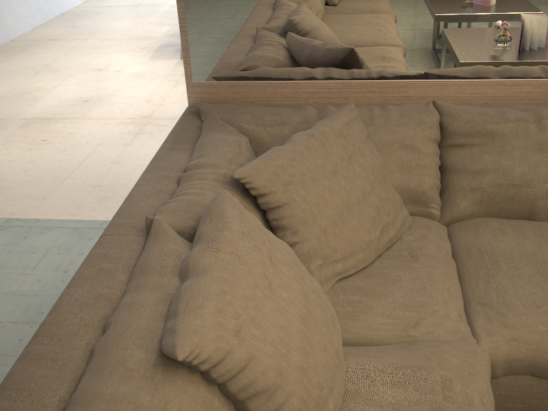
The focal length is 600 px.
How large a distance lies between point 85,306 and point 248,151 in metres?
0.67

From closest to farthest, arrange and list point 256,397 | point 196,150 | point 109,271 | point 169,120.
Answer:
point 256,397 < point 109,271 < point 196,150 < point 169,120

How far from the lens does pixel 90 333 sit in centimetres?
104

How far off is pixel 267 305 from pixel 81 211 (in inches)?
70.4

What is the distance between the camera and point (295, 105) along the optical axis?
75.4 inches

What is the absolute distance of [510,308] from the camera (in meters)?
1.38

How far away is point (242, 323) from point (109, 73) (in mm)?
3764

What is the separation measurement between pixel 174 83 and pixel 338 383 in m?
3.30

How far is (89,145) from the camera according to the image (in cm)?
327

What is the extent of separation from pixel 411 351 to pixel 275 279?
371mm

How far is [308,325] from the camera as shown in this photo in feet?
3.68

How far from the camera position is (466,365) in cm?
126

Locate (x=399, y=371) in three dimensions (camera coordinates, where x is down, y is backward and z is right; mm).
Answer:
(332, -1238, 251)

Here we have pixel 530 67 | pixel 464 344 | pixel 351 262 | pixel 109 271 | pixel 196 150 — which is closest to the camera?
pixel 109 271

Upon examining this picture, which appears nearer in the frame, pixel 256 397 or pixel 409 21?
pixel 256 397

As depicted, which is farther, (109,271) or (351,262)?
(351,262)

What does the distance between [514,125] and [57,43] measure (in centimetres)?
457

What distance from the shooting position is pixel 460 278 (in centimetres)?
153

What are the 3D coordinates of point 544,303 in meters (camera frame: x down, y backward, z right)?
(0.22, -1.39, 0.61)

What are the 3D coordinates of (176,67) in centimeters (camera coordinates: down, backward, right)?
(-103, -445, -73)

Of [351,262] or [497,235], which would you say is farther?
[497,235]

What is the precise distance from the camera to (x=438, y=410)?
115cm

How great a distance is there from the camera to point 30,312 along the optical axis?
2.07 meters
